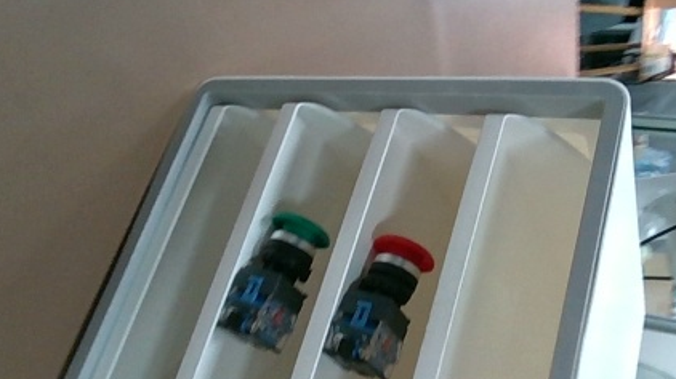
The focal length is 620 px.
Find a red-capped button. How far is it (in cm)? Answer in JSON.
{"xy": [377, 309], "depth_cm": 33.6}
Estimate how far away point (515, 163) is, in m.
0.350
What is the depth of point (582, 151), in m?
0.360
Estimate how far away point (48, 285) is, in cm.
35.1
